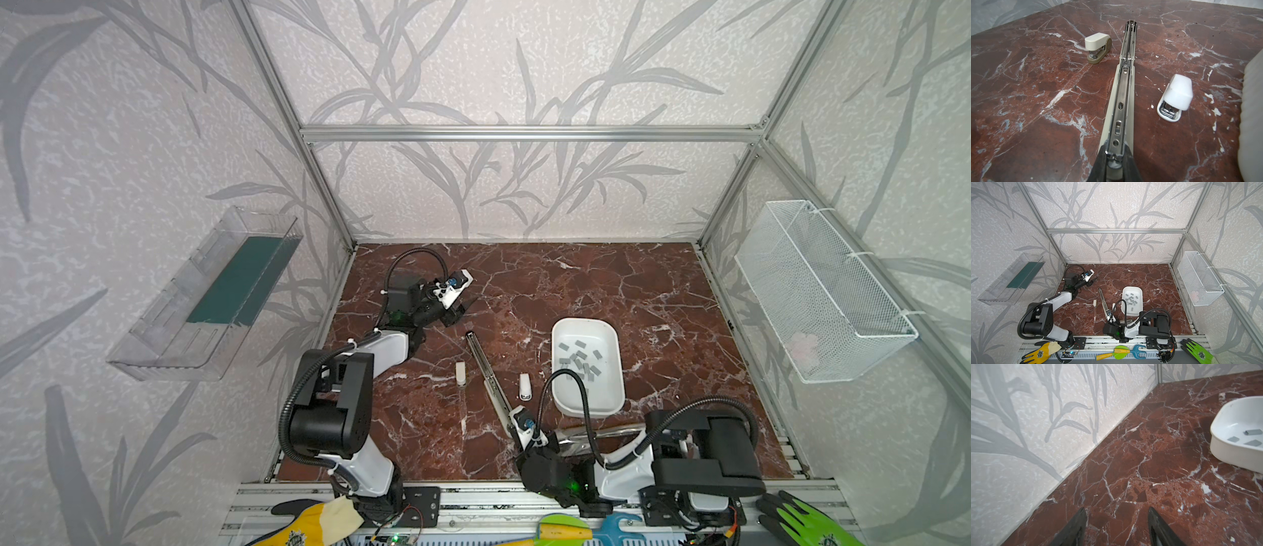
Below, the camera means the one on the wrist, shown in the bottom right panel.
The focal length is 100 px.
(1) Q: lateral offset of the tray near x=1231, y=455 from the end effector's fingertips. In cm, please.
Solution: 22.9 centimeters right
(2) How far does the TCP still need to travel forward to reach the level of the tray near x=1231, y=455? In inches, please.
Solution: 4.5 inches
